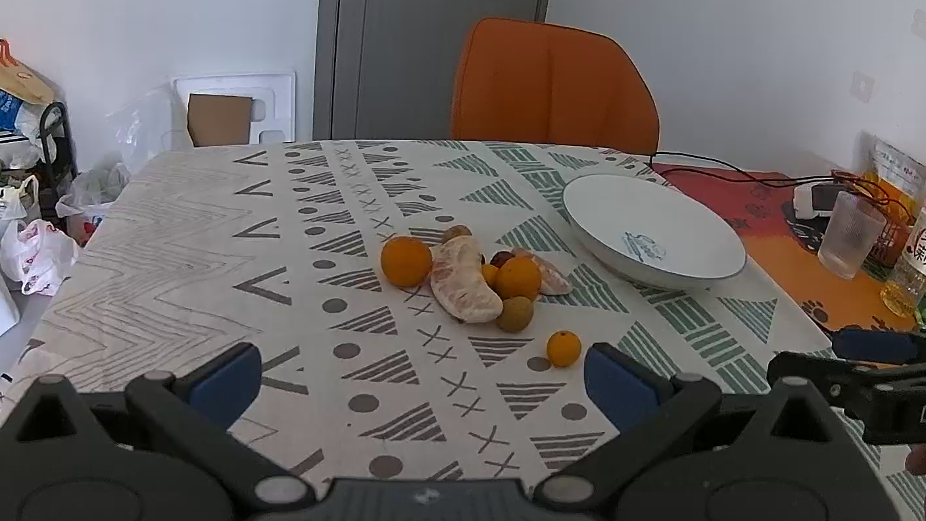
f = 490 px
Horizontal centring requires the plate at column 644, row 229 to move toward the left.
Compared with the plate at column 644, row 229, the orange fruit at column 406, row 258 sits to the left in the photo.
